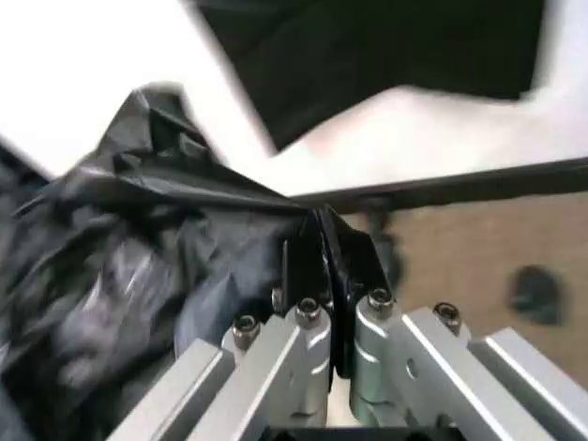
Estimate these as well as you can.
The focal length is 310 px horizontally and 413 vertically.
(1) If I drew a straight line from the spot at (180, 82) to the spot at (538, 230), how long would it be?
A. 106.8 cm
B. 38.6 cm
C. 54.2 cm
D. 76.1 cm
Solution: C.
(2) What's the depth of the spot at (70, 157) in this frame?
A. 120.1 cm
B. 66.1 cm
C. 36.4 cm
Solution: B.
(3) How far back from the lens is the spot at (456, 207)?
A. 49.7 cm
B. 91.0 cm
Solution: A.
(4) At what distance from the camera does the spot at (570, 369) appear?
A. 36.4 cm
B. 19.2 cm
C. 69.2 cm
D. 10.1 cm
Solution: A.
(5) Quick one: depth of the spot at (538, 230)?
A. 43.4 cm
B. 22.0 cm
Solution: A.
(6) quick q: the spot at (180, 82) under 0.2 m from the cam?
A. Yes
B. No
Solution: B.
